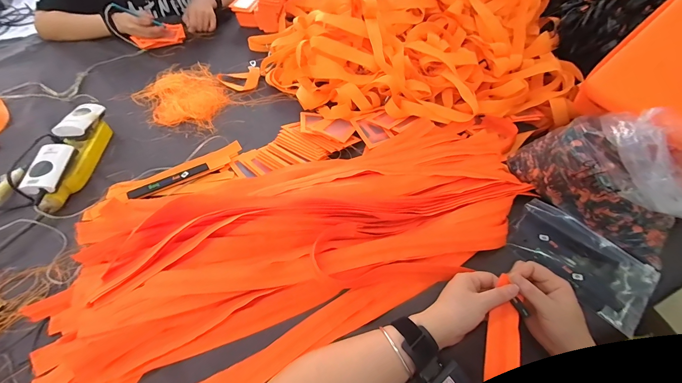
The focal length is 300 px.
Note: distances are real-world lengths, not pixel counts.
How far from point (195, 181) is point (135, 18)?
571 millimetres

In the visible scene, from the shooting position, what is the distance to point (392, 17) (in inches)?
28.29

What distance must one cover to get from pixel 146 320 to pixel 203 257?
9.8 centimetres

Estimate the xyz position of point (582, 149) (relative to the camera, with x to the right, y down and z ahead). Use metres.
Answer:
(0.372, -0.064, 0.462)

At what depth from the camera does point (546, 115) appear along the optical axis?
65.1cm

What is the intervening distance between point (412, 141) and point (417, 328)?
36.6cm

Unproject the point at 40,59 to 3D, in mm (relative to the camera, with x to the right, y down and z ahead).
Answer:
(-825, -363, 825)

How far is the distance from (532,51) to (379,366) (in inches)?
31.73

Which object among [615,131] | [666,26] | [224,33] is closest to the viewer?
[615,131]

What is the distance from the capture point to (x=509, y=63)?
65.0 centimetres

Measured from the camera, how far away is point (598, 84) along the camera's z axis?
0.938 meters

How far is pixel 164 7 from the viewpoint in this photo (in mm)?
992

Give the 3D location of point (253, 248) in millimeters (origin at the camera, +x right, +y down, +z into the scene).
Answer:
(-123, 80, 424)

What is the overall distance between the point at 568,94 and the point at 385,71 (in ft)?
1.351

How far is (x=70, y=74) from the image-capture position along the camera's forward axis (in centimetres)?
77.9

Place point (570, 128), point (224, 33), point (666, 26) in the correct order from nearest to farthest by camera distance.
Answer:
point (570, 128), point (666, 26), point (224, 33)

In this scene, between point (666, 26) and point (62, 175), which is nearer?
point (62, 175)

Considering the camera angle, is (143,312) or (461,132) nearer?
(143,312)

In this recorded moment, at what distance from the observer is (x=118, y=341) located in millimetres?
366

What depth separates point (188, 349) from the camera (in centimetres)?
38.3

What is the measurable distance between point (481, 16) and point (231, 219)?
68.5 centimetres

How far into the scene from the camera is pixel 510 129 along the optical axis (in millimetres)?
634
